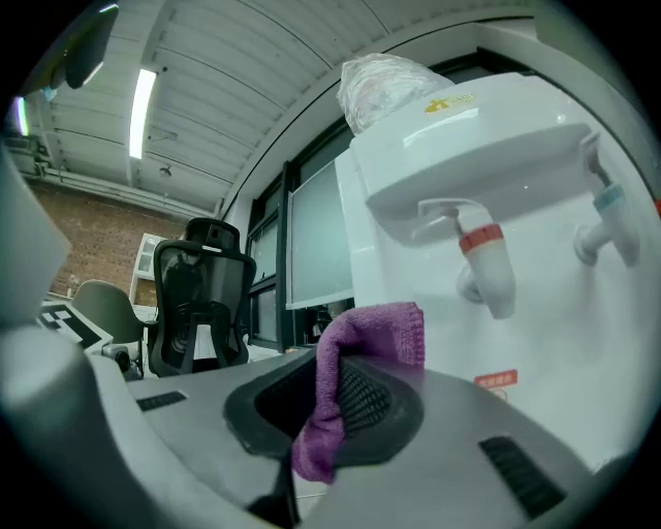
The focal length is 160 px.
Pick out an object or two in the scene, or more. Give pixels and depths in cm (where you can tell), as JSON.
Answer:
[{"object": "cloth", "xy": [327, 383], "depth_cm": 8.7}, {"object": "red tap", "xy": [484, 258]}, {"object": "blue tap", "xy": [609, 213]}]

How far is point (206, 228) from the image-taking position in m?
0.621

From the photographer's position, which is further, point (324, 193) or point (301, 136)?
point (301, 136)

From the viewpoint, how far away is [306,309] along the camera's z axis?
4.184 feet

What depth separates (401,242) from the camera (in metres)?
0.131

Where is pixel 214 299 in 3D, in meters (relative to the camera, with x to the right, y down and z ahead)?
(-0.588, 0.149, 0.673)

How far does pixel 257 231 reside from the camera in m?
1.946

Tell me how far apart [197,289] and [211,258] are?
0.537 ft

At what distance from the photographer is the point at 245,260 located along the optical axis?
775mm

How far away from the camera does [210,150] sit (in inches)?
59.34

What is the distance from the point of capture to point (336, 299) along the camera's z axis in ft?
3.206

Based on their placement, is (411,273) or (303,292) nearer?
(411,273)

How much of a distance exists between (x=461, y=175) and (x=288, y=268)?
52.67 inches

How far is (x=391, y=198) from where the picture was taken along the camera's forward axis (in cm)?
12.2

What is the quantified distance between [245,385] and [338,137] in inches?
78.11

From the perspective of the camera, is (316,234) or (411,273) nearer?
(411,273)

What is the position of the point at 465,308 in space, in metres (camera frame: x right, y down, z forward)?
(0.100, 0.029, 0.094)

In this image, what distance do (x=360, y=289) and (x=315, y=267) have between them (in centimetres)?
103.9
